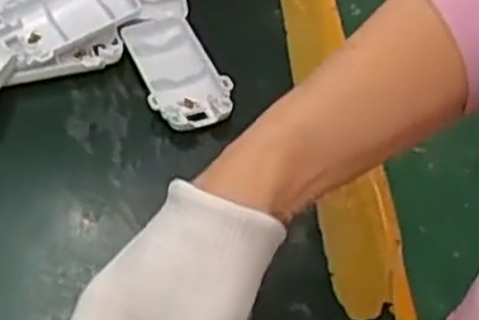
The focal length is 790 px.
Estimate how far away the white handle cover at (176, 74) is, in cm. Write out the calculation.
Endpoints: (158, 17), (205, 129)
Real span ≈ 7.8 cm
Span in the image = √((205 - 158)² + (129 - 17)²) = 121 px
Distance from the camera = focal length × real span / span in the image = 790 × 7.8 / 121 = 50.9 cm
